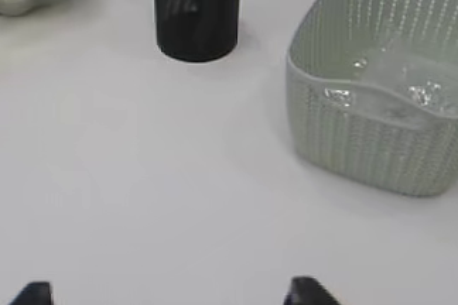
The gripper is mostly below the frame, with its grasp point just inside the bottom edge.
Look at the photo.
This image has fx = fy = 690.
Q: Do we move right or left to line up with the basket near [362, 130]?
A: My answer: right.
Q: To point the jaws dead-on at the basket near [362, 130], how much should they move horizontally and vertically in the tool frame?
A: Go 140 mm right and 109 mm down.
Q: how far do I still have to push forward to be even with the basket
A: 336 mm from the fingertips.
